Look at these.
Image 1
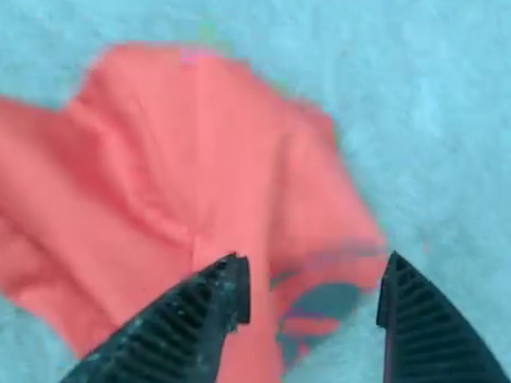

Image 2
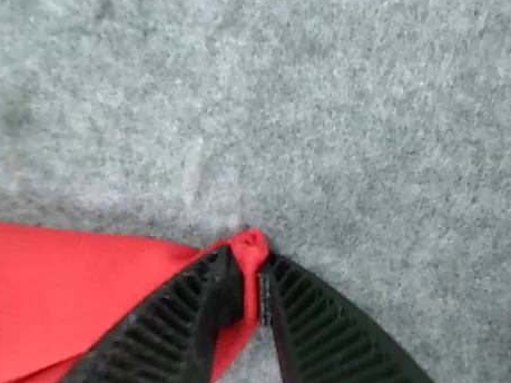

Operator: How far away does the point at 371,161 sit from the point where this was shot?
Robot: The distance between the camera and the point at 371,161 comes out to 12.3 cm.
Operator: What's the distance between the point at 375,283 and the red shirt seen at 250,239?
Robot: distance from the point at 375,283 to the red shirt seen at 250,239 is roughly 3.5 cm
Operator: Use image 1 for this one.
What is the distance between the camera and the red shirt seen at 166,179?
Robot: The range from the camera to the red shirt seen at 166,179 is 20.4 cm.
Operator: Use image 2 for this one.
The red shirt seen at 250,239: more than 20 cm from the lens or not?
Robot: No.
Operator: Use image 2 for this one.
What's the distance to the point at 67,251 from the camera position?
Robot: Relative to the camera, the point at 67,251 sits at a depth of 11.6 cm.
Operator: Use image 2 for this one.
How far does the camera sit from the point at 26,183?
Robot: The camera sees the point at 26,183 at a depth of 12.0 cm.
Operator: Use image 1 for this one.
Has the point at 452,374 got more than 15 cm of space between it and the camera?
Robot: No.
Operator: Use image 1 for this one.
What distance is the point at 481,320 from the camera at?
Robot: The distance between the lens and the point at 481,320 is 26.0 cm.
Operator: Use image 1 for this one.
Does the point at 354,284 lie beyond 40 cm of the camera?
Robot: No.
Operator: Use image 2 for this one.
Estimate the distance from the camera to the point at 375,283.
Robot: The estimated depth of the point at 375,283 from the camera is 12.8 cm.
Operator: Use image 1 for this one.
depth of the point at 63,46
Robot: The camera is separated from the point at 63,46 by 20.6 cm.
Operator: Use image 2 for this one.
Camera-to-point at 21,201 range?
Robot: The image puts the point at 21,201 at a depth of 12.0 cm.
